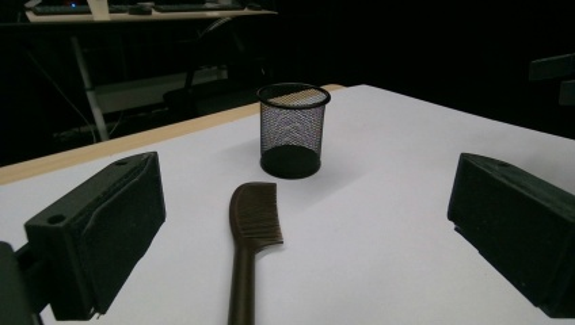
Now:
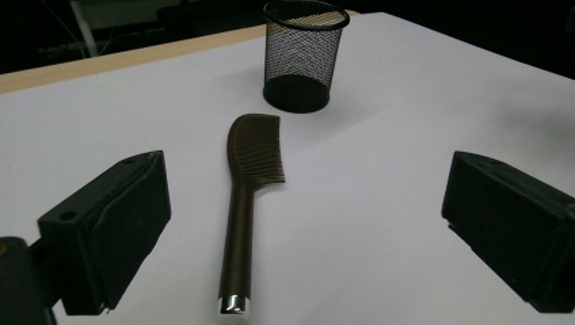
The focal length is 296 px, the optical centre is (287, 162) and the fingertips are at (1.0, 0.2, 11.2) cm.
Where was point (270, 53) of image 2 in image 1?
[265, 128]
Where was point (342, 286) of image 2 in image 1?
out of view
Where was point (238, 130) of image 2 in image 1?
[238, 198]
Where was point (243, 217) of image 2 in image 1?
[245, 278]
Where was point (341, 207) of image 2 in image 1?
[338, 263]
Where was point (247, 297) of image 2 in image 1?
out of view
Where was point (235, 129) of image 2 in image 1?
[236, 197]
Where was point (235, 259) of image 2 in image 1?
[239, 317]
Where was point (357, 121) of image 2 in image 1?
[348, 182]
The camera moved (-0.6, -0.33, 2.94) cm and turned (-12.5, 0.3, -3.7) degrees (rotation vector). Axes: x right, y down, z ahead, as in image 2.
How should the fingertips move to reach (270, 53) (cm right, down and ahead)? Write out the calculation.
Same point in image 1: (265, 128)
Lens distortion: small
Without the rotation = (265, 128) rotated by (12.5, -0.3, 3.7) degrees = (267, 58)
Parallax in y = 58 − 53 = 5 px, too small to triangulate
Depth ≈ 31.2 cm
Right of the camera = (x − centre x) × depth / focal length = (270 − 287) × 31.2 / 296 = -1.8 cm
Down from the camera = (y − centre y) × depth / focal length = (53 − 162) × 31.2 / 296 = -11.5 cm
From the fingertips = (right, down, depth) − fingertips = (-1.8, -11.5, 31.2) − (1.0, 0.2, 11.2) = (-2.8, -11.7, 20.0) cm
Between the fingers? no
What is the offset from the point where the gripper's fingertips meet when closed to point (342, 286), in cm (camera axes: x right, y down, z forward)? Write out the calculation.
Same point in image 1: out of view, so can't triangulate
Depth ≈ 19.6 cm
Right of the camera = (x − centre x) × depth / focal length = (342 − 287) × 19.6 / 296 = 3.6 cm
Down from the camera = (y − centre y) × depth / focal length = (286 − 162) × 19.6 / 296 = 8.2 cm
From the fingertips = (right, down, depth) − fingertips = (3.6, 8.2, 19.6) − (1.0, 0.2, 11.2) = (2.6, 8.0, 8.4) cm
Between the fingers? no
